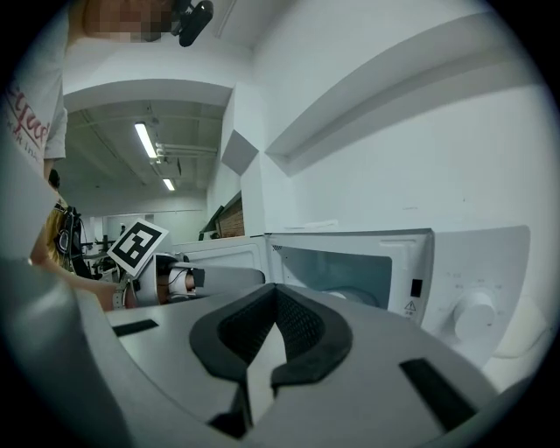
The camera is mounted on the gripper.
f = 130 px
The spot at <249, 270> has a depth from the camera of 0.15m.
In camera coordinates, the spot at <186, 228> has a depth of 4.42m.
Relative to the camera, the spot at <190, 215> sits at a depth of 4.52m.
